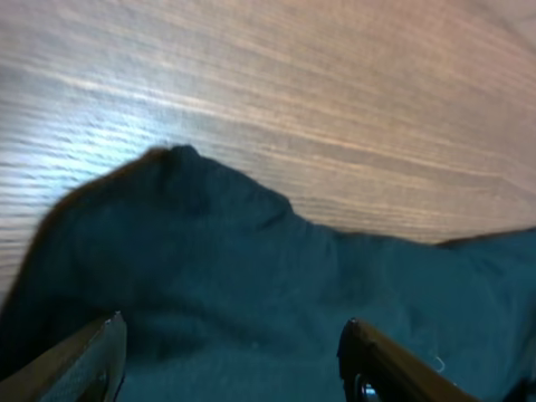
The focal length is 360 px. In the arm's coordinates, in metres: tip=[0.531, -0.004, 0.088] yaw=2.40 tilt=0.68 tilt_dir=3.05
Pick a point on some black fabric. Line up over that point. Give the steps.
Black fabric: at (175, 246)
Spot straight below the gripper: (139, 268)
Error right in the image ~ 0.015 m
Error up in the image ~ 0.009 m
Image right, in the arm's axes = (cos(yaw), sin(yaw)) = (cos(2.40), sin(2.40)) = (-0.737, 0.675)
Image up, in the arm's axes = (-sin(yaw), cos(yaw)) = (-0.675, -0.737)
Move = error right * image right + error up * image up = 0.015 * (-0.737, 0.675) + 0.009 * (-0.675, -0.737) = (-0.017, 0.003) m
New position = tip + move = (0.531, -0.004) + (-0.017, 0.003) = (0.514, -0.001) m
Distance to move = sqrt((-0.017)**2 + 0.003**2) = 0.017 m
Lined up before the move (within 0.02 m)? 0.017 < 0.02, so yes
